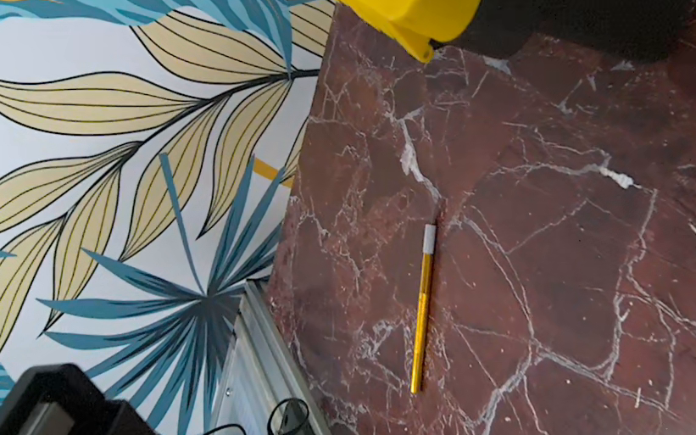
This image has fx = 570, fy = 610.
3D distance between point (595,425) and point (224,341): 60 centimetres
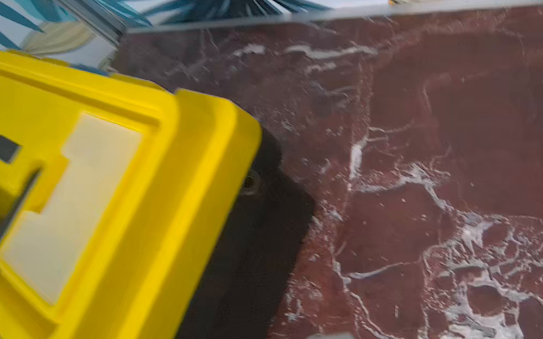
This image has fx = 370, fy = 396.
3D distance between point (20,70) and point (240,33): 25 centimetres
